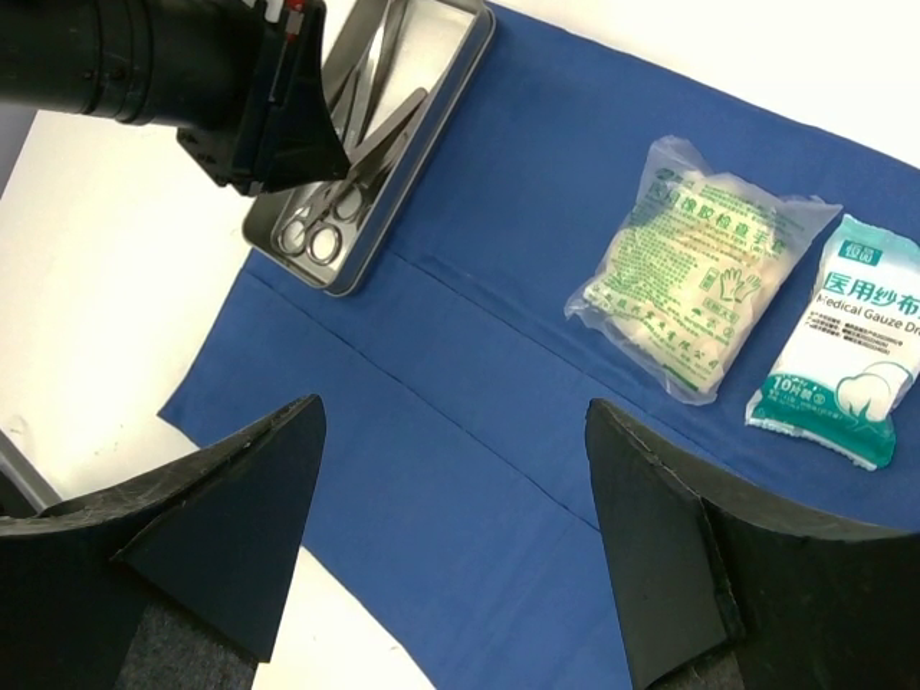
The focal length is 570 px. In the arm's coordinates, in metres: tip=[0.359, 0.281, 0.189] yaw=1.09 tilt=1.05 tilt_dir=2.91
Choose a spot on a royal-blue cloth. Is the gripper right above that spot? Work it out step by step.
Royal-blue cloth: pixel (452, 373)
Going straight down, the gripper lands at: (588, 413)
Error right in the image: about -0.081 m
Error up in the image: about 0.024 m
Image right, in the arm's axes = (cos(yaw), sin(yaw)) = (cos(1.09), sin(1.09)) = (0.462, 0.887)
Image up, in the arm's axes = (-sin(yaw), cos(yaw)) = (-0.887, 0.462)
Move = error right * image right + error up * image up = -0.081 * (0.462, 0.887) + 0.024 * (-0.887, 0.462) = (-0.059, -0.061) m
Target = tip + move = (0.359, 0.281) + (-0.059, -0.061) = (0.300, 0.220) m
Length of the move = sqrt((-0.059)^2 + (-0.061)^2) = 0.085 m
Lined up (within 0.02 m)? 0.085 >= 0.02, so no
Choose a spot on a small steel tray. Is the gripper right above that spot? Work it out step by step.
Small steel tray: pixel (446, 39)
Going straight down, the gripper lands at: (588, 413)
Error right in the image: about -0.085 m
Error up in the image: about 0.239 m
Image right, in the arm's axes = (cos(yaw), sin(yaw)) = (cos(1.09), sin(1.09)) = (0.462, 0.887)
Image up, in the arm's axes = (-sin(yaw), cos(yaw)) = (-0.887, 0.462)
Move = error right * image right + error up * image up = -0.085 * (0.462, 0.887) + 0.239 * (-0.887, 0.462) = (-0.251, 0.035) m
Target = tip + move = (0.359, 0.281) + (-0.251, 0.035) = (0.108, 0.316) m
Length of the move = sqrt((-0.251)^2 + 0.035^2) = 0.253 m
Lined up (within 0.02 m)? 0.253 >= 0.02, so no
